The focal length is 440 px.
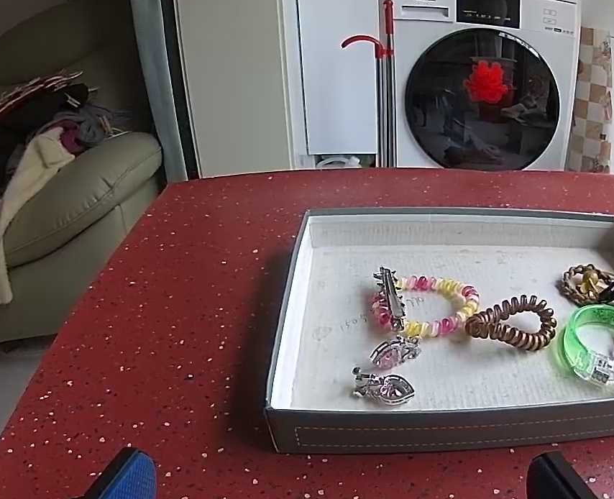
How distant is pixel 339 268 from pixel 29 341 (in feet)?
3.986

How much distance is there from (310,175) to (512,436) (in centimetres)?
41.3

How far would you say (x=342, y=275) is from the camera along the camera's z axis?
0.337 m

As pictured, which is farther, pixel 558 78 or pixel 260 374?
pixel 558 78

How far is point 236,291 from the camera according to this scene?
1.107 feet

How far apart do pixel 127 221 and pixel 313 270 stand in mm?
763

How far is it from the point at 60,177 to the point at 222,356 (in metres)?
0.857

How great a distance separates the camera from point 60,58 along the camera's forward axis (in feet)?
4.248

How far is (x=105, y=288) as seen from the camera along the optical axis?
1.198 feet

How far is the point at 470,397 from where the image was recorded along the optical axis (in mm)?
220

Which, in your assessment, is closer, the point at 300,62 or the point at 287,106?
the point at 287,106

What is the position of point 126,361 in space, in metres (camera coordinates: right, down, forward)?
(-0.126, 0.073, 0.282)

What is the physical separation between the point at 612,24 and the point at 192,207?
1.551 m

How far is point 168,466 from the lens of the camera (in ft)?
0.670

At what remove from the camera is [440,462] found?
19.0cm

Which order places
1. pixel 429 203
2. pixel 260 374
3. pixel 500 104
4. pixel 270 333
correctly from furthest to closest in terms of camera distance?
1. pixel 500 104
2. pixel 429 203
3. pixel 270 333
4. pixel 260 374

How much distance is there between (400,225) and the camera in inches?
14.28

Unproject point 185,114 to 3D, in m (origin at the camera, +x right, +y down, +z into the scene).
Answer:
(-0.322, -0.364, 1.113)

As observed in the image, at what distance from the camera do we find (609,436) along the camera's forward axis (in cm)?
18.4

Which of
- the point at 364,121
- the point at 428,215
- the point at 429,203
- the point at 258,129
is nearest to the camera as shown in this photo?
the point at 428,215

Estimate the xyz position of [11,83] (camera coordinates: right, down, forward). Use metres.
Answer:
(-1.100, -0.672, 1.317)

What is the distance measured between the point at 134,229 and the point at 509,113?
118.4cm

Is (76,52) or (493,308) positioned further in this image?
(76,52)
